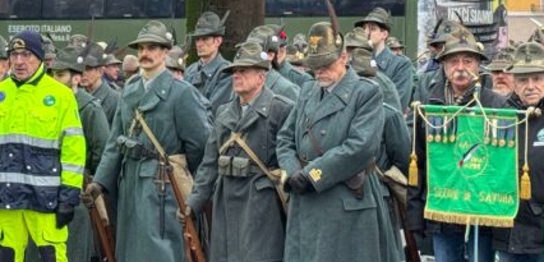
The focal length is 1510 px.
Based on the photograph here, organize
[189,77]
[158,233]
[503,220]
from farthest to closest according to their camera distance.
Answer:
1. [189,77]
2. [158,233]
3. [503,220]

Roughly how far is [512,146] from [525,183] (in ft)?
0.90

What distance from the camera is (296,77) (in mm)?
12843

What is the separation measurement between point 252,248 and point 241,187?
41 centimetres

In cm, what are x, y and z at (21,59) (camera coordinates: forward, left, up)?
(999, 167, 48)

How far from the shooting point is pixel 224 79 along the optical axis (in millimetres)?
12267

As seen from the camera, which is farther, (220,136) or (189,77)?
(189,77)

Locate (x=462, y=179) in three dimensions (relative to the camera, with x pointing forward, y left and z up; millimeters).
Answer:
(9109, -1153, -293)

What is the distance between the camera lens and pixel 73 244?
11125mm

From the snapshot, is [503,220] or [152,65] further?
[152,65]

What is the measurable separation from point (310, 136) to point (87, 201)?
252cm

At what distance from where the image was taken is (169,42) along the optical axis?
1064cm

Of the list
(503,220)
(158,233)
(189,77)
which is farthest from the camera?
(189,77)

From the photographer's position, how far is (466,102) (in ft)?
30.7

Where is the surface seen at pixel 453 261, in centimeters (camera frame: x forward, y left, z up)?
(942, -114, -81)

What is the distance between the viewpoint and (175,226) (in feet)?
34.8

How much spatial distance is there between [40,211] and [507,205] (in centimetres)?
308

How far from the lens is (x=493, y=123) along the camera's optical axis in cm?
891

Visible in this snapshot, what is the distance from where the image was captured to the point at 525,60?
8779mm

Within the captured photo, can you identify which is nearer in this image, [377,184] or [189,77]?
[377,184]

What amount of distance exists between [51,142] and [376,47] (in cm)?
505

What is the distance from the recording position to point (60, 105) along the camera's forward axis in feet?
32.7

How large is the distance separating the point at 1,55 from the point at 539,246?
460 cm
